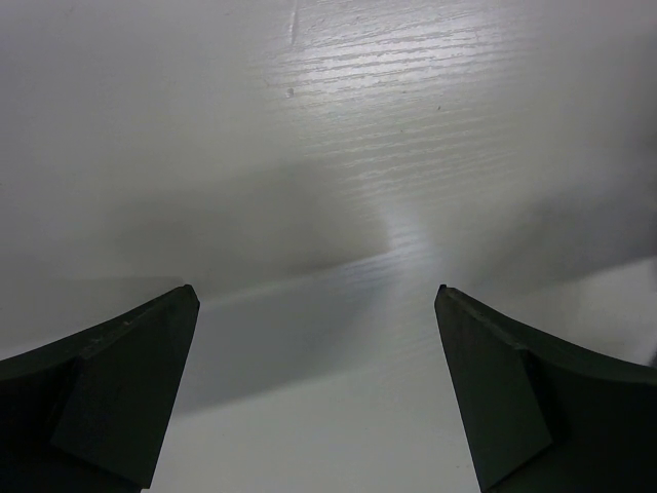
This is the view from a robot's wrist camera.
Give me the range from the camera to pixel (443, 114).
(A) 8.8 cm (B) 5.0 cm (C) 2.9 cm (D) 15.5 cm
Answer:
D
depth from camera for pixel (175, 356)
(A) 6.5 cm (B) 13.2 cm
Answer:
B
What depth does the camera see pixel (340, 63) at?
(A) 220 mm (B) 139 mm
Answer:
B
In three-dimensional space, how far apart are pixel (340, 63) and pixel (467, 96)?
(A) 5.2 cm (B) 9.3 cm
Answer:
A
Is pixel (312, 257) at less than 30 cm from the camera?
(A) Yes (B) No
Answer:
A
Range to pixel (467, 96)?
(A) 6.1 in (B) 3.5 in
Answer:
A
